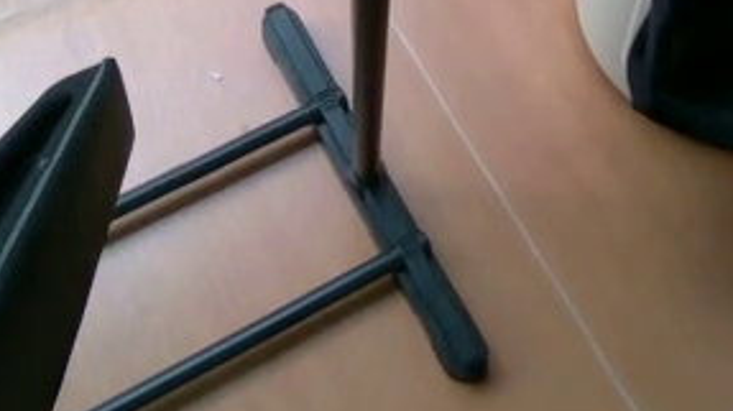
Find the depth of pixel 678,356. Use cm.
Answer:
75.1 cm
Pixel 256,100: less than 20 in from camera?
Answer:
No
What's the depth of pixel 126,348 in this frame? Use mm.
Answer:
755 mm
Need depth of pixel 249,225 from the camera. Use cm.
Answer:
79.3 cm
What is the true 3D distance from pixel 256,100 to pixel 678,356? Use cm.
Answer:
46.5 cm
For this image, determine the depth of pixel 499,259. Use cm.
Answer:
77.9 cm
